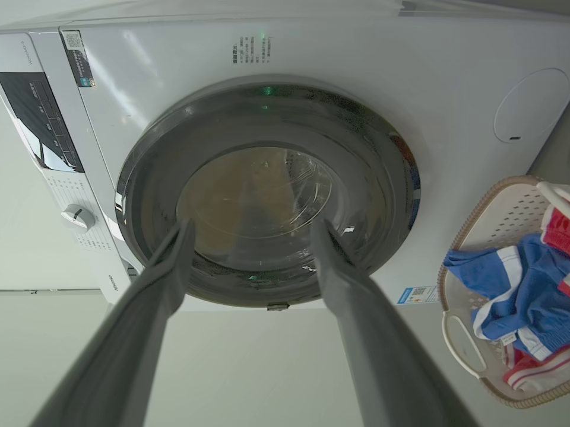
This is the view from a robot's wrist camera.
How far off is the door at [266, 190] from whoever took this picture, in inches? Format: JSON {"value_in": 21.1}
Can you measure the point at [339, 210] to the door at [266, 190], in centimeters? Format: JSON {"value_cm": 14.2}
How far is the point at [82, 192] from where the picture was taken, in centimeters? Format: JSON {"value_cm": 45.8}
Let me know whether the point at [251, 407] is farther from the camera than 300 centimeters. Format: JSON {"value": false}
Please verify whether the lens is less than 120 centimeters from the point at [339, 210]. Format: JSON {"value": true}
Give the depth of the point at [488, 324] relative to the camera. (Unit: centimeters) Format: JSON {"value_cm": 49.7}
